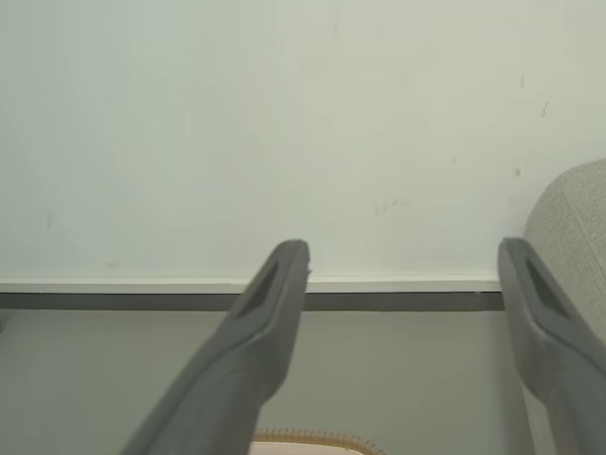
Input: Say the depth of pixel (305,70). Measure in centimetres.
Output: 64.9
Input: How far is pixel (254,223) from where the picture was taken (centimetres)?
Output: 79.0
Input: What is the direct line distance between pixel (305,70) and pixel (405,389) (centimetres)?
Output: 46.0
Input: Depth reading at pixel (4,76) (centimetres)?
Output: 78.1
